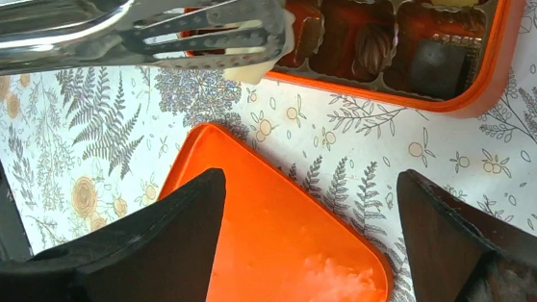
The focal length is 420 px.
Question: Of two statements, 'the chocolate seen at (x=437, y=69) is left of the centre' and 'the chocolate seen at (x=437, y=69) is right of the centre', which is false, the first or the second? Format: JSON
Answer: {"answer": "the first"}

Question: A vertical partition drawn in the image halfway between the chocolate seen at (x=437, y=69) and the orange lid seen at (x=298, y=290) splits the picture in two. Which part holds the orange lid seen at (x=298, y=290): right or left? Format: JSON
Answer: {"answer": "left"}

